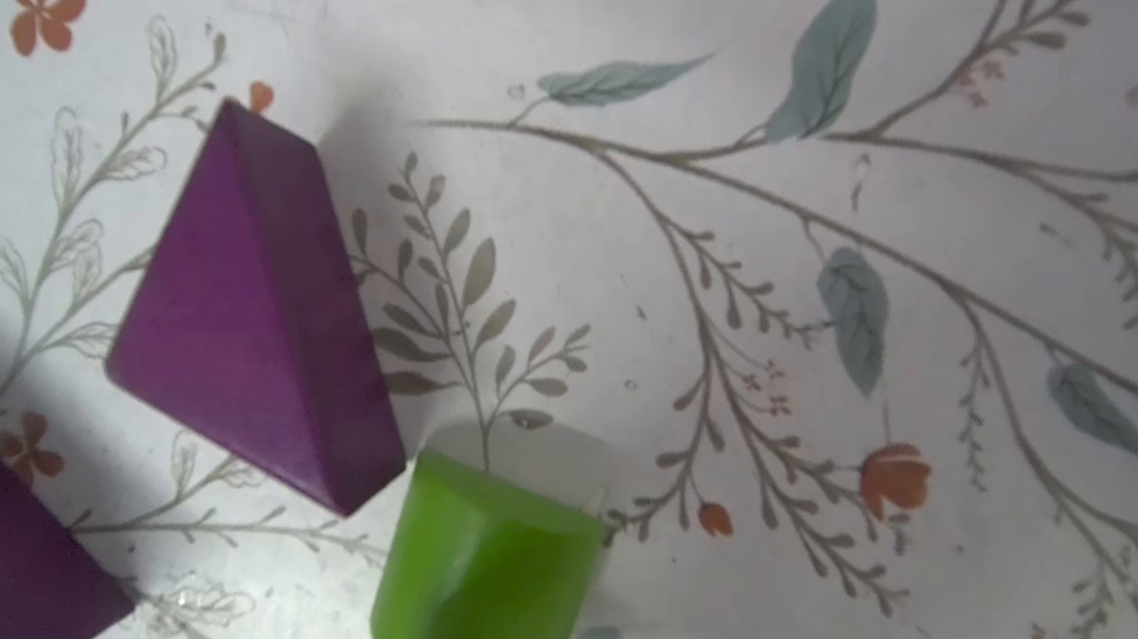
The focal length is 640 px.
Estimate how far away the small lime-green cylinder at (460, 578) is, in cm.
10.6
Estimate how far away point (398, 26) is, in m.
0.115
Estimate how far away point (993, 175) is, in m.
0.106
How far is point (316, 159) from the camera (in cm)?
11.5
